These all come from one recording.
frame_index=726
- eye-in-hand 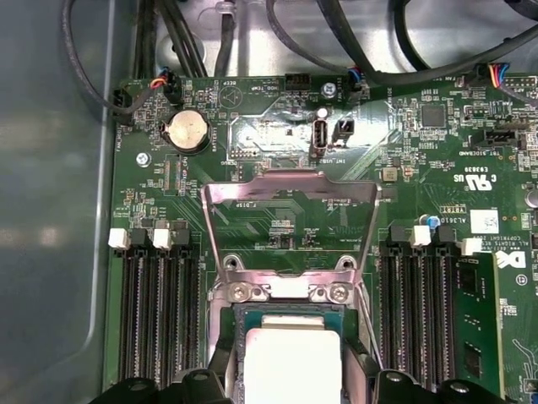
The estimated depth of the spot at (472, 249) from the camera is 0.14 meters.
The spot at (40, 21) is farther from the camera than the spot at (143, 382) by 0.03 meters.
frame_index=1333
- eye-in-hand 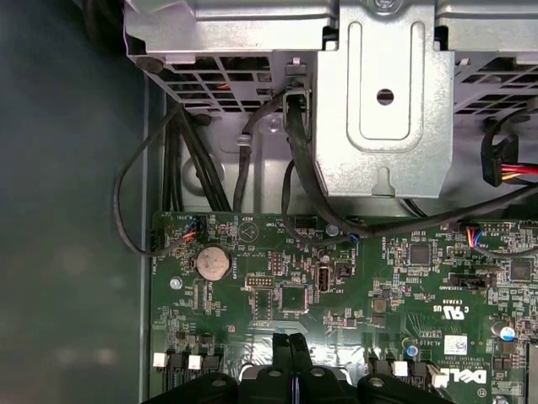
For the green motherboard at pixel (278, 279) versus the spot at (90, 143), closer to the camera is the spot at (90, 143).
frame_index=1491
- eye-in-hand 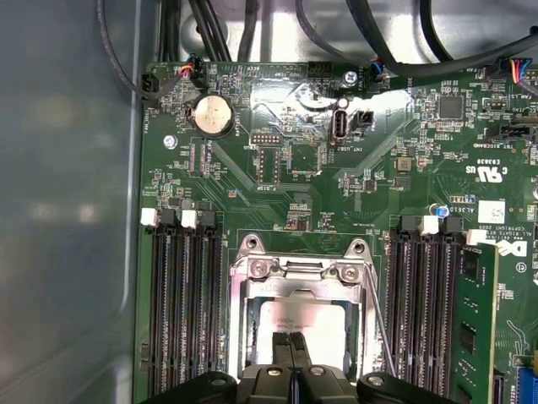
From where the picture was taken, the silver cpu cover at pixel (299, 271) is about 0.17 meters away.
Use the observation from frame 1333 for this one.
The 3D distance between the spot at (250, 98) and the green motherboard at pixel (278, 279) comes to 0.11 meters.
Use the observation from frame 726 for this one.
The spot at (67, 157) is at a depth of 0.14 meters.
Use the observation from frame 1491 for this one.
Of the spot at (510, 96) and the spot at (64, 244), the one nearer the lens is the spot at (64, 244).
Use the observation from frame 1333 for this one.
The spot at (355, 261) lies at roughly 0.20 meters from the camera.
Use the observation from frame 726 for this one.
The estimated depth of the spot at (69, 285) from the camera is 0.14 meters.
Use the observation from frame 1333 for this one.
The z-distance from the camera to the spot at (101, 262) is 0.16 meters.
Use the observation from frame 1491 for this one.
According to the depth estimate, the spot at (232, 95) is 0.18 meters from the camera.
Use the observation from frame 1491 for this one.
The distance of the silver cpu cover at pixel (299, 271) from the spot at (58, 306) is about 0.11 meters.
